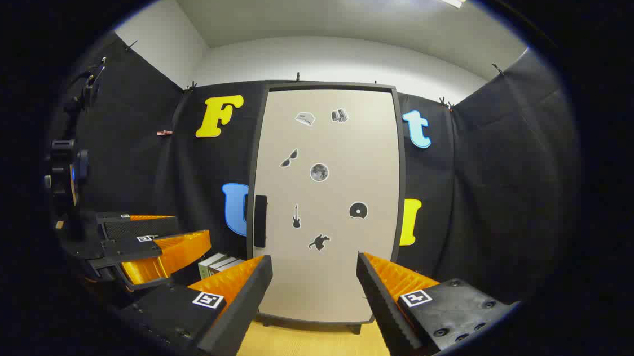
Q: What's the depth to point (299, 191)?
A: 43cm
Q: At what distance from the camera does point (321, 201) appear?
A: 42cm
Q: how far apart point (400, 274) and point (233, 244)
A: 91cm
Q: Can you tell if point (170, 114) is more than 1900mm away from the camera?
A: nope
